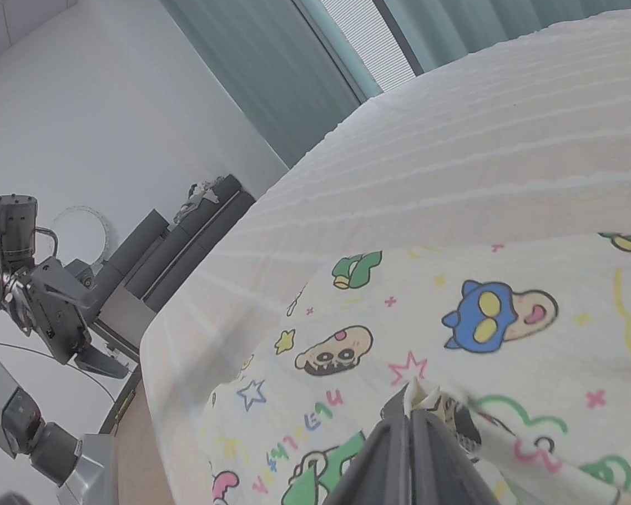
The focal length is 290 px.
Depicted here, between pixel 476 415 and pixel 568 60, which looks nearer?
pixel 476 415

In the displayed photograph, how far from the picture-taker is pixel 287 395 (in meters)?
0.170

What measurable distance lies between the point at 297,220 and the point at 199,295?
29.5cm

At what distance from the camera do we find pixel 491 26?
94.4 cm

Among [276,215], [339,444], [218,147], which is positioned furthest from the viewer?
[218,147]

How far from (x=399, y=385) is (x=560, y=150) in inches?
9.84

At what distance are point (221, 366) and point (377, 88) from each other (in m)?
1.774

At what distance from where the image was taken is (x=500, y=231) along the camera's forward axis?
0.594 feet

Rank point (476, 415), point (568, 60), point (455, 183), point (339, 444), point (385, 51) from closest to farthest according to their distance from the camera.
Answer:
point (476, 415) < point (339, 444) < point (455, 183) < point (568, 60) < point (385, 51)

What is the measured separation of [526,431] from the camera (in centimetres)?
7.3

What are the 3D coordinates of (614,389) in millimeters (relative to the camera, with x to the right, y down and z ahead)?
(98, 47, 56)

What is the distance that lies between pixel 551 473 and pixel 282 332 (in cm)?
19.7

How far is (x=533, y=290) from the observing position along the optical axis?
101 millimetres

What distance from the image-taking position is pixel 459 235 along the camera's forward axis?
0.691 ft

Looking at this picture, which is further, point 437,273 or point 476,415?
point 437,273

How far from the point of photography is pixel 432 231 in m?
0.238

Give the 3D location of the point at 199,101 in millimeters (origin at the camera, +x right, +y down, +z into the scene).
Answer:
(-1010, -1221, 2270)

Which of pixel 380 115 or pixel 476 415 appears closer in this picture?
pixel 476 415

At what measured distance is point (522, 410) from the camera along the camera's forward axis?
0.079 metres

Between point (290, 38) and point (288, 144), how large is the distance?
0.920 meters

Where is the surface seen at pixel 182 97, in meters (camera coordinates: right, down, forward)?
(-1.135, -1.236, 2.205)

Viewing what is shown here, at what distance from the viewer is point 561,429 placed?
2.53 inches

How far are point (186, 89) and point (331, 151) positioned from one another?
2.052 metres
